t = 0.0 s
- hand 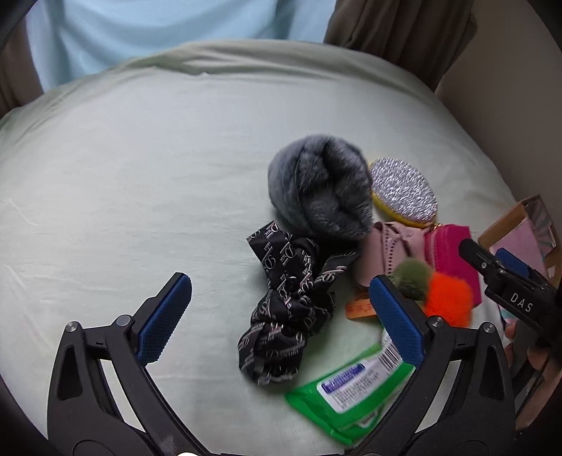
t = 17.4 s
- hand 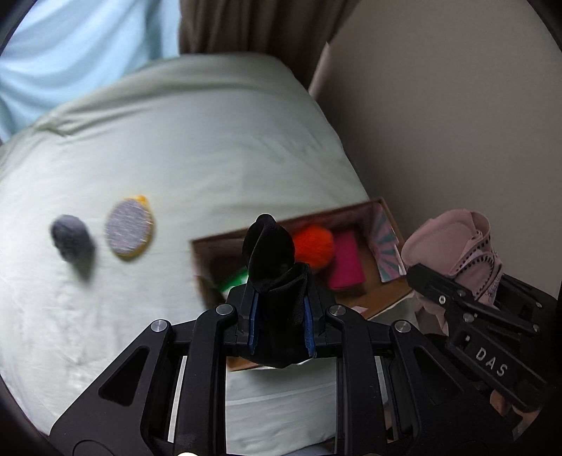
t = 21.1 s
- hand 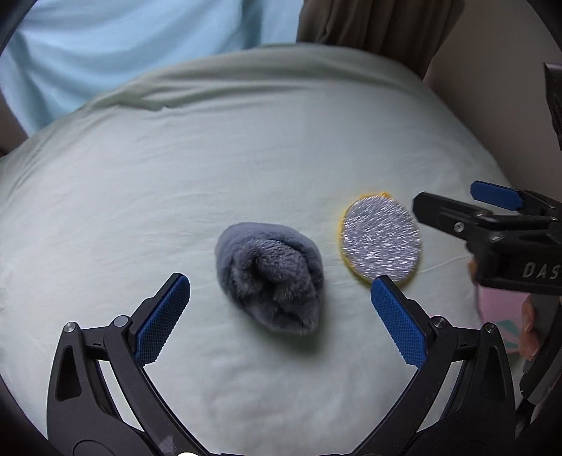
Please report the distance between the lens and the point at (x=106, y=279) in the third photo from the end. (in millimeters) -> 134 millimeters.
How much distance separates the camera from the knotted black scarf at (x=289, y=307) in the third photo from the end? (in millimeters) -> 117 millimeters.
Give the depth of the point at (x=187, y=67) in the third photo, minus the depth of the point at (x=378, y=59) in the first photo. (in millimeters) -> -133 millimeters.
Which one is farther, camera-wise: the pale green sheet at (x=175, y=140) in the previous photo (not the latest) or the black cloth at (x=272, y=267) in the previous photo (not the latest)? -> The pale green sheet.
